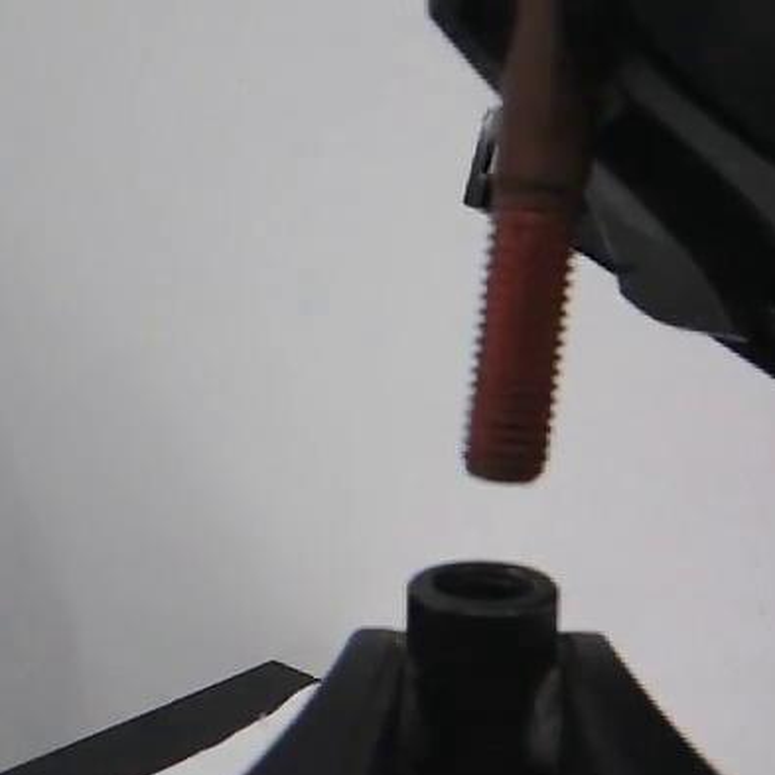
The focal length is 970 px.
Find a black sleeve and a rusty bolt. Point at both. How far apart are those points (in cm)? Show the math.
Black sleeve: pixel (480, 689), depth ≈ 10.1 cm
Rusty bolt: pixel (521, 363), depth ≈ 8.1 cm
Gap in the image plane ≈ 3.3 cm
Depth gap = 10.1 − 8.1 = 2.0 cm
Total distance = √(gap in the image plane² + depth gap²) = √(3.3² + 2.0²) = 3.9 cm
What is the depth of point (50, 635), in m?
1.062
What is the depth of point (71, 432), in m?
0.986
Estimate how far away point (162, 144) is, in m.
0.860
